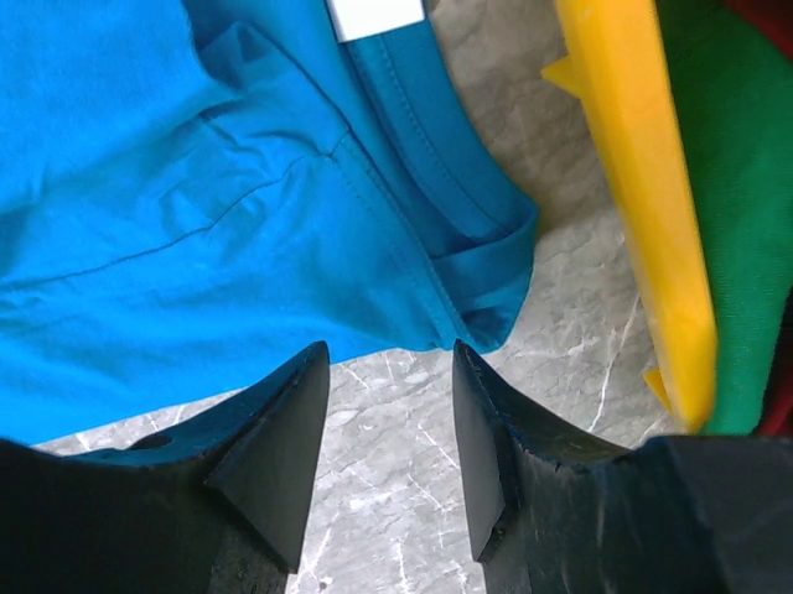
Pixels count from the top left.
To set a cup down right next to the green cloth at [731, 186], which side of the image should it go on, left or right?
right

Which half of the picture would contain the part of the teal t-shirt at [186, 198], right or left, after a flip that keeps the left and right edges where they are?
left

